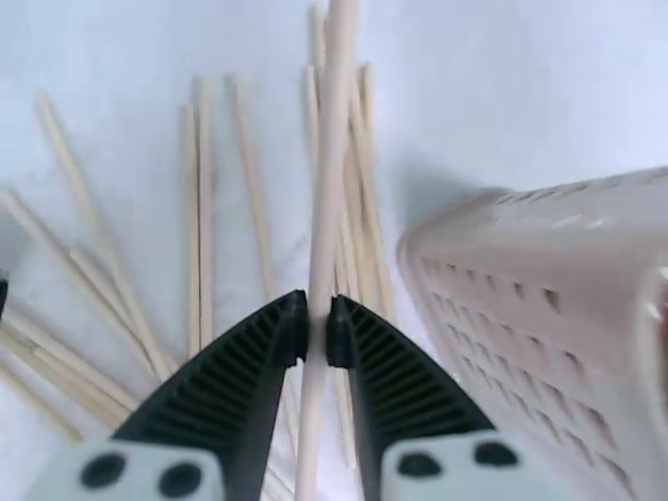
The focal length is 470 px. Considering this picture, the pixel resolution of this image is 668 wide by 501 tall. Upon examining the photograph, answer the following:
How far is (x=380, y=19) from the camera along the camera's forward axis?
226 millimetres

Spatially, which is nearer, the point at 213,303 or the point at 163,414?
the point at 163,414

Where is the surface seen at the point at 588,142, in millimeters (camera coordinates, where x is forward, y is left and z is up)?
(244, -127, 56)

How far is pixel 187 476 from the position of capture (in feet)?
0.242

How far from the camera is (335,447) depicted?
23.3 centimetres

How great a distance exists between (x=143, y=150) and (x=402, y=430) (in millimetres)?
181

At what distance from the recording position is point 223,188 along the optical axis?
0.220 metres

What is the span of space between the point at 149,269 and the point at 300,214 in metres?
0.074

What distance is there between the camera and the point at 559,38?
0.239m

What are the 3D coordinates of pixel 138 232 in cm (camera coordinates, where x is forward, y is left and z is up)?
(21.6, 9.4, 0.9)

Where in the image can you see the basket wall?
(543,292)

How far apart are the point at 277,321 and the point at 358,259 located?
11.1 centimetres

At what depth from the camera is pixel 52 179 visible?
0.687ft

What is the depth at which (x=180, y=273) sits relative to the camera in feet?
0.720

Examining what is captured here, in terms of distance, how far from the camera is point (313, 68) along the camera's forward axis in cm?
22.1

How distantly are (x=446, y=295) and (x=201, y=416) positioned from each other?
13.1 centimetres

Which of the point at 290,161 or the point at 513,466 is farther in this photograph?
the point at 290,161
